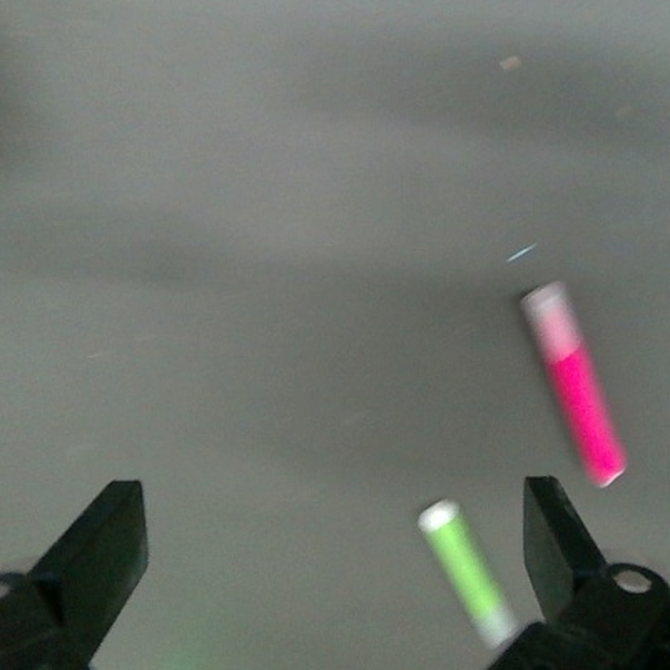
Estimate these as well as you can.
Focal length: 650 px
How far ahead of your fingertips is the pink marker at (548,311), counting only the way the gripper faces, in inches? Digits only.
6.4
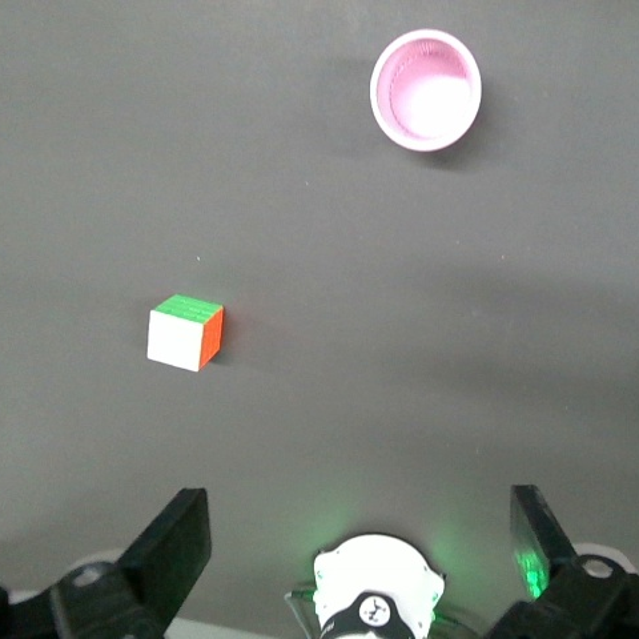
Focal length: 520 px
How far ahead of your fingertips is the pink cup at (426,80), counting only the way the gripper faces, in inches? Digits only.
13.8
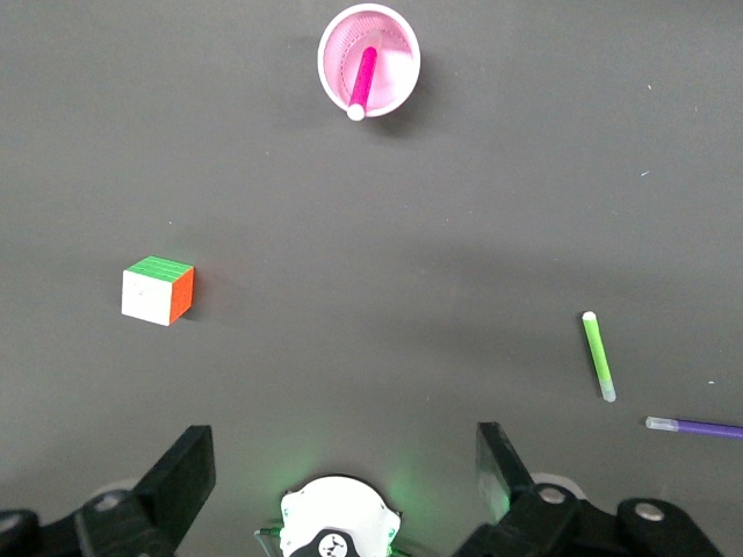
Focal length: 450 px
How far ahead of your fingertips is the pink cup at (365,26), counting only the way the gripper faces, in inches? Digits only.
11.0
